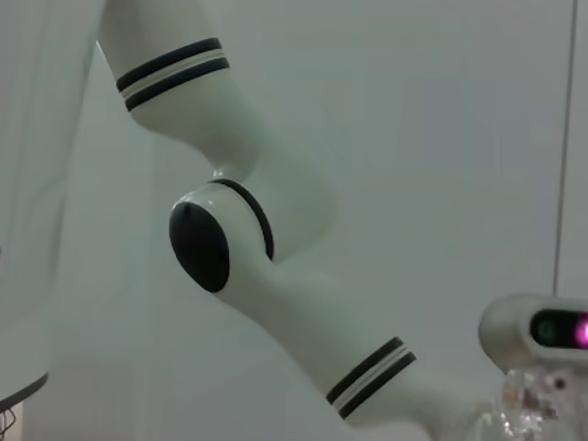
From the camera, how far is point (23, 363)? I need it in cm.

31.7 cm

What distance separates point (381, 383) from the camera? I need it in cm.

43.2 cm

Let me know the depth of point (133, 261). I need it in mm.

1340 mm

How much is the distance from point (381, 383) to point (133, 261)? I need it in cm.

95.7 cm

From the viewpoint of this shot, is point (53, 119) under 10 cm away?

No

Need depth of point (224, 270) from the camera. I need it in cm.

44.6 cm

